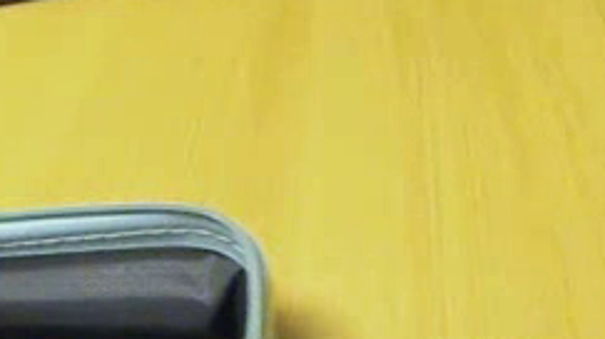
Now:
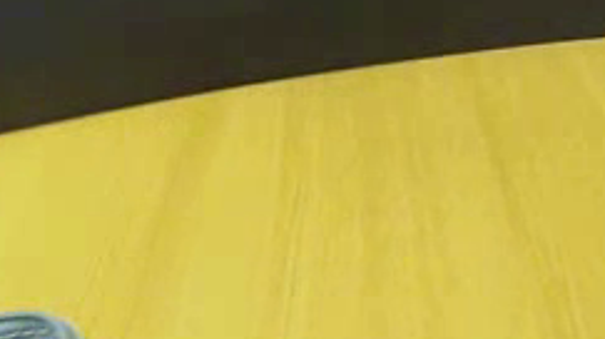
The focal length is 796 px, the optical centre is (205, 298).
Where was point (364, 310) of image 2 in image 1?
[520, 208]
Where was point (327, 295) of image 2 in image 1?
[475, 189]
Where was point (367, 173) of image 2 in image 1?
[494, 64]
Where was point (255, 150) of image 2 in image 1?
[361, 31]
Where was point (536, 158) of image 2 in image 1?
out of view
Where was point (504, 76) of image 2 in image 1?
out of view
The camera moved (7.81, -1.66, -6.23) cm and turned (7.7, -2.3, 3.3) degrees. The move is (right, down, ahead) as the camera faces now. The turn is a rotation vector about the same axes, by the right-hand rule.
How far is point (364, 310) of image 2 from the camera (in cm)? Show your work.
Match in image 1: (520, 208)
Lens distortion: too large to triangulate
Depth ≈ 41.7 cm
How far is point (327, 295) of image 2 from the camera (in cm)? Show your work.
Match in image 1: (475, 189)
Lens distortion: too large to triangulate
Depth ≈ 43.4 cm
